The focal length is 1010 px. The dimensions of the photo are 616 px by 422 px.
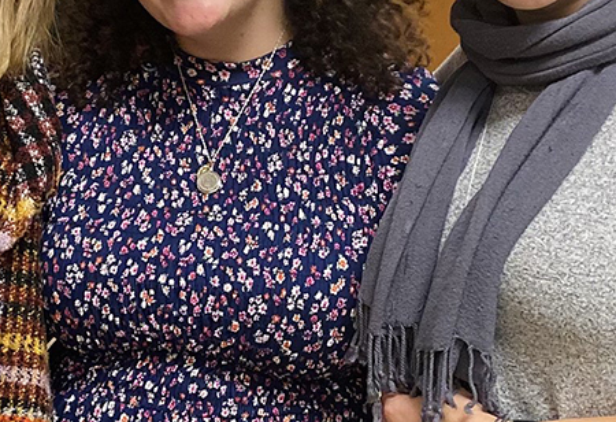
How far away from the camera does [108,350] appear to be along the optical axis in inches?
48.4

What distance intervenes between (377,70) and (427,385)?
1.36 ft

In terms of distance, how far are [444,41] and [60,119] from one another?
576mm

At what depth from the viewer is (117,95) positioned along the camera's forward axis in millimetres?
1324

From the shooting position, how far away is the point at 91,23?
135cm

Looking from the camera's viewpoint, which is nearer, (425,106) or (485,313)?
(485,313)

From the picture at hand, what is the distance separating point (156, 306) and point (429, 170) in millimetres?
351

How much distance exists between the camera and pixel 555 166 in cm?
102

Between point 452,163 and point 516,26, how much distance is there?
16cm

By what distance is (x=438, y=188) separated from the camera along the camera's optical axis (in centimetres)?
110

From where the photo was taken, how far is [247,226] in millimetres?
1195

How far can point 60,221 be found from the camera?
1.22 metres

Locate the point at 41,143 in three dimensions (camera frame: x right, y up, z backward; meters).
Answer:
(-0.33, 0.08, -1.22)

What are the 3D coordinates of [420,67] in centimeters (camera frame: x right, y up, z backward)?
(15, 19, -136)

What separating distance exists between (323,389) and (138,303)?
0.24 m

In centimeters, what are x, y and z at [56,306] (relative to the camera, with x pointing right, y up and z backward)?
(-31, -12, -122)

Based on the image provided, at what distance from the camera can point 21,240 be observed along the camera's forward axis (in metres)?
1.21

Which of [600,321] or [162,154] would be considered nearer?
[600,321]

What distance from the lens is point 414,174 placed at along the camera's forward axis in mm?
1129

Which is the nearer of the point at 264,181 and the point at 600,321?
the point at 600,321

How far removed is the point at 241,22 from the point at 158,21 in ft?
0.38
